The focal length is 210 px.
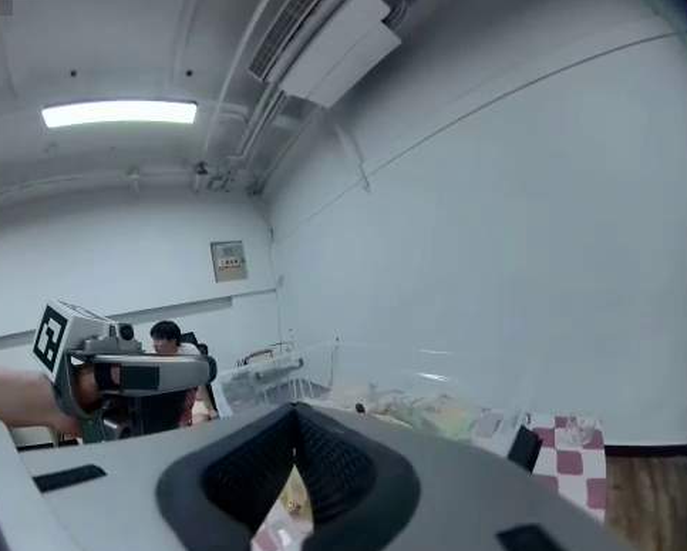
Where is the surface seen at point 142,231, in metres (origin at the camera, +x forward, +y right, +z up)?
(1.870, -2.335, 0.610)

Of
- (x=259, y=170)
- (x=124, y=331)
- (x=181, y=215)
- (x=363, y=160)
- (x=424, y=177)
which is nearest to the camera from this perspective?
(x=124, y=331)

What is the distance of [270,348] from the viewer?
2.73m

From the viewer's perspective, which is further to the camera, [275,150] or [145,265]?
[275,150]

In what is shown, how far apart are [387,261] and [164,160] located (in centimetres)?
265.9

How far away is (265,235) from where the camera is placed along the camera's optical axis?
2.99m

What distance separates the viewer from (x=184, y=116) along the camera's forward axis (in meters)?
1.20

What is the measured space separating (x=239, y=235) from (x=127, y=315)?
1777 millimetres

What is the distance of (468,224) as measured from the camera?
131.0 cm

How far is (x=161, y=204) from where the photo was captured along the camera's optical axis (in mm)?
2064

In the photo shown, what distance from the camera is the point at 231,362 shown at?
235.6 centimetres

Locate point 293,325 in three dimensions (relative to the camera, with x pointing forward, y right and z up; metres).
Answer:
(2.783, -0.662, -0.673)

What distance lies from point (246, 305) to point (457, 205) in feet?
8.35

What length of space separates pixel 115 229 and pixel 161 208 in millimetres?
626

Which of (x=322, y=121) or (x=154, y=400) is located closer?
(x=154, y=400)

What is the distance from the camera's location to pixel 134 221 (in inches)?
71.12

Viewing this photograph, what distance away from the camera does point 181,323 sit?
2.06 m

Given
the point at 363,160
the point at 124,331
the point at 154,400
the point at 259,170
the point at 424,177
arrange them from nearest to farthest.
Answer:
the point at 154,400
the point at 124,331
the point at 424,177
the point at 363,160
the point at 259,170

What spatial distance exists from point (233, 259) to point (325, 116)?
202.9 centimetres

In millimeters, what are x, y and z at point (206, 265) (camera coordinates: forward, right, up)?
(2359, -1701, 161)

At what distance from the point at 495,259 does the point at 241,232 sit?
111.12 inches

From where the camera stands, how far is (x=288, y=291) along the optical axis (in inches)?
110.78

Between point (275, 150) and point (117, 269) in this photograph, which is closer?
point (117, 269)
